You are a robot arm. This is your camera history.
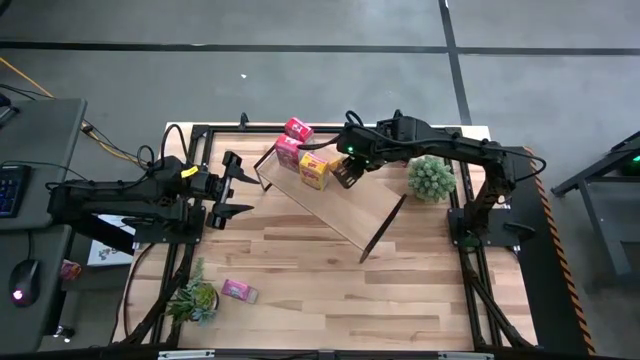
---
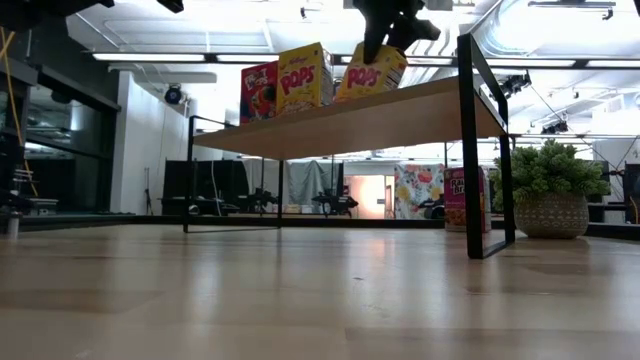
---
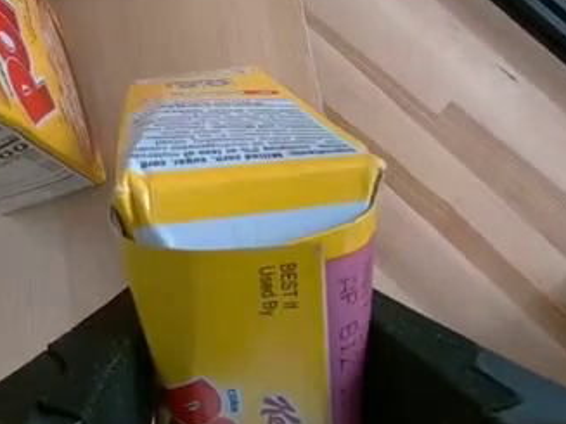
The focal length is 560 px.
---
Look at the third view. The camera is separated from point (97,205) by 21.0 centimetres.
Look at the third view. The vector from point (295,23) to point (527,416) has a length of 19.1 centimetres.
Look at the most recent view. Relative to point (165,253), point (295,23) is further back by 15.4 centimetres.
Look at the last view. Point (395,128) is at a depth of 38.0 centimetres.
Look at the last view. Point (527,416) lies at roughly 6.3 centimetres from the camera.
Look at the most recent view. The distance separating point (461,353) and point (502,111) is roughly 34.4 centimetres.
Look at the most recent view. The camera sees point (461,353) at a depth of 7.7 centimetres.
